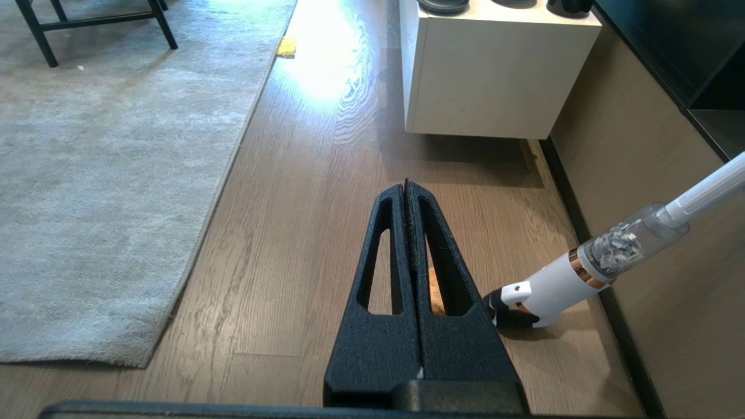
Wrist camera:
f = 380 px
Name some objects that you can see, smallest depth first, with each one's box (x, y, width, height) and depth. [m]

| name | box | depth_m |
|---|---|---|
| white handheld vacuum cleaner | [484, 152, 261, 176] | 0.595 |
| wooden cabinet | [552, 25, 193, 393] | 0.761 |
| white cabinet | [399, 0, 202, 139] | 0.835 |
| gray rug | [0, 0, 296, 367] | 1.012 |
| yellow object | [276, 37, 21, 21] | 1.434 |

